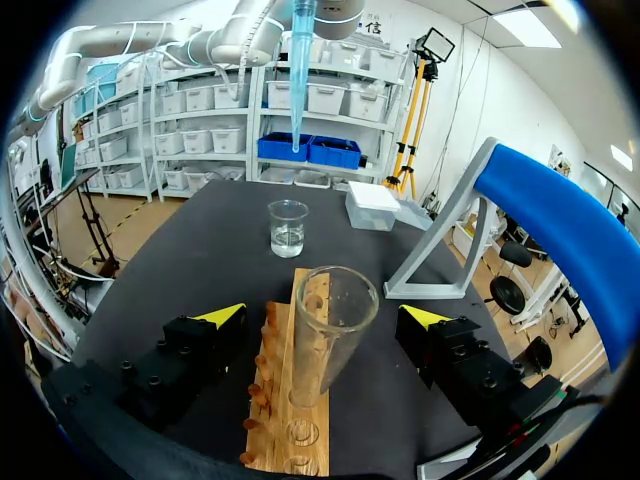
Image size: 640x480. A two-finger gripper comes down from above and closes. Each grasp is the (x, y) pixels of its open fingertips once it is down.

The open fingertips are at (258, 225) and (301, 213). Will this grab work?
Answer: Yes

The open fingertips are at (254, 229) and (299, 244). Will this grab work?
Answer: No

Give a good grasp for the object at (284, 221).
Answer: [[261, 223], [312, 225]]

